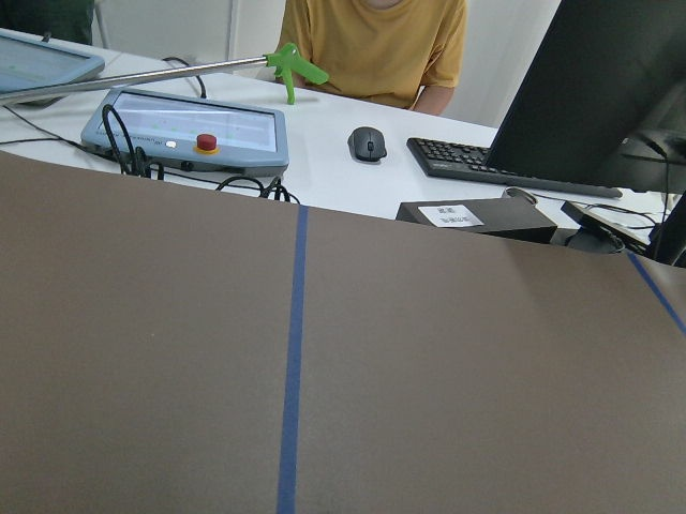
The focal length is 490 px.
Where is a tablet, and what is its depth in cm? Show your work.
Position in the image: (196, 136)
Endpoints: (88, 121), (288, 151)
Size in the image = sqrt((288 - 88)^2 + (151 - 121)^2) = 202 px
Actual size ≈ 29.3 cm
Depth = focal length * actual size / size in the image = 490 * 29.3 / 202 = 71.1 cm
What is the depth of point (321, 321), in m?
0.40
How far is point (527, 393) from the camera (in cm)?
38.9
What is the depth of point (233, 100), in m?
0.97
